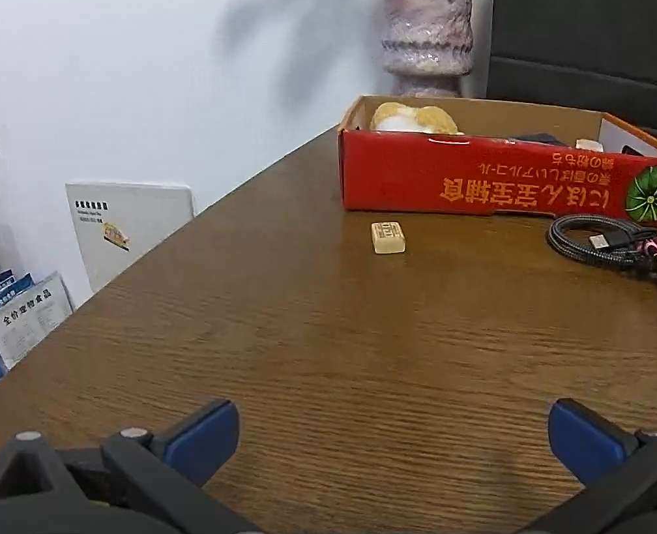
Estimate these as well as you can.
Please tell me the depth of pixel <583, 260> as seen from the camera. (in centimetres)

around 32.5cm

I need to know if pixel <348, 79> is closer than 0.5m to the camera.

nope

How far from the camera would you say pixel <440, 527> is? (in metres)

around 0.157m

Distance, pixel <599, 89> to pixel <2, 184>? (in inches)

around 60.7in

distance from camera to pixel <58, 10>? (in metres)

around 0.910m

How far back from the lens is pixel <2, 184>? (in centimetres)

around 125.0cm

